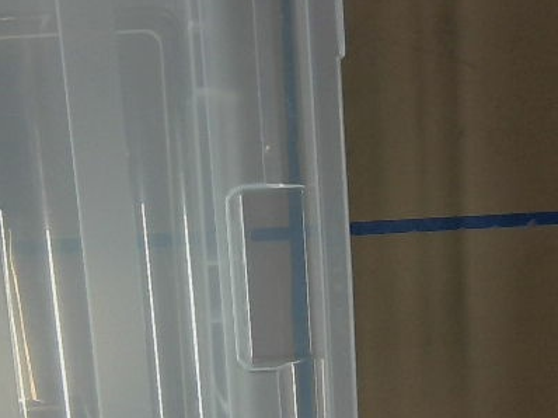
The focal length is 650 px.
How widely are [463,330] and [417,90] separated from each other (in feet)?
0.59

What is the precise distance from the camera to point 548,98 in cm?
47.5

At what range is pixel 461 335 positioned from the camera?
485 mm

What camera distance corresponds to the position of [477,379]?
0.49 metres

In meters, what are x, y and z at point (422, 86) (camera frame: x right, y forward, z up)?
(0.101, 0.469, 0.086)

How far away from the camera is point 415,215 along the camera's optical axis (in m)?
0.48

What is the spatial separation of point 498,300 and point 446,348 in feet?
0.17

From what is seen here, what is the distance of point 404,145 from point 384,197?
0.129ft

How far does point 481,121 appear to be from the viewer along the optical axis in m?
0.47

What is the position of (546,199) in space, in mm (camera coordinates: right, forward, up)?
(195, 480, 6)

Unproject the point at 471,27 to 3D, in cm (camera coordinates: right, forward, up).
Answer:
(13.5, 46.8, 12.7)

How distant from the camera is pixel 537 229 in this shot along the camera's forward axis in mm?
481

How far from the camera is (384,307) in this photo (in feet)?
1.58

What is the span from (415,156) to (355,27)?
0.327 ft

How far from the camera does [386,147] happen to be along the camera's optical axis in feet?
1.55

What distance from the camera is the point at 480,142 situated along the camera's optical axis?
47.5 cm

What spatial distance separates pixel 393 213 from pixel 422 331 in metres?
0.09

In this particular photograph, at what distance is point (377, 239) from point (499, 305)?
0.345 feet
